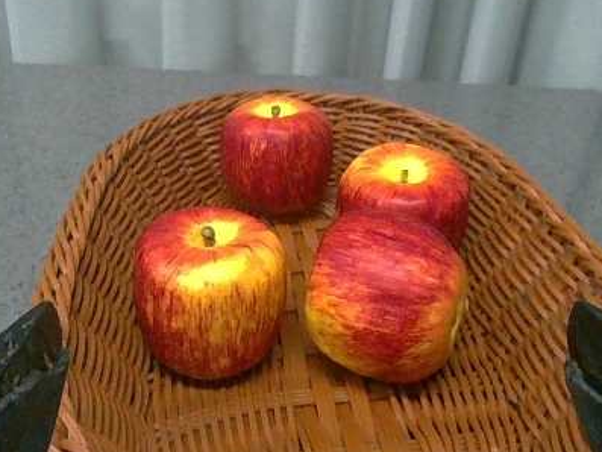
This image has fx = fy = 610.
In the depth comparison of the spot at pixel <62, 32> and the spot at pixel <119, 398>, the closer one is the spot at pixel <119, 398>.
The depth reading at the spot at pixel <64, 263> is 248 millimeters.
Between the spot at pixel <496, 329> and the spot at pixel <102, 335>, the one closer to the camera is the spot at pixel <102, 335>.
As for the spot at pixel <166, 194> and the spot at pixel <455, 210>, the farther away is the spot at pixel <166, 194>.
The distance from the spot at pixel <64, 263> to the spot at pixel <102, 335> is 34 millimeters.
